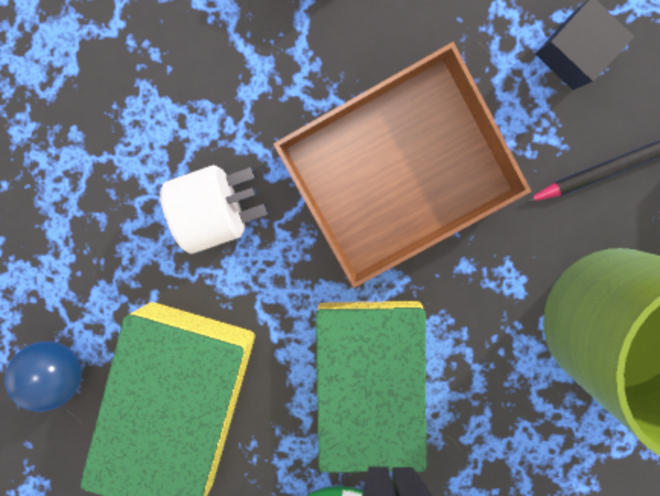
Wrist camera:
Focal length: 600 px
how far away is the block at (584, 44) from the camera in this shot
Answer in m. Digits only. 0.309
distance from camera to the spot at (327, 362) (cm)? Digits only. 34.0
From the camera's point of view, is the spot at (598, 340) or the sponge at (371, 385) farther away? sponge at (371, 385)
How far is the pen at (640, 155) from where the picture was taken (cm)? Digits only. 33.4
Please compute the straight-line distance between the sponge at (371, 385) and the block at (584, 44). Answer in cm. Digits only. 21.7
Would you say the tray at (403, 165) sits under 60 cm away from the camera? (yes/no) yes
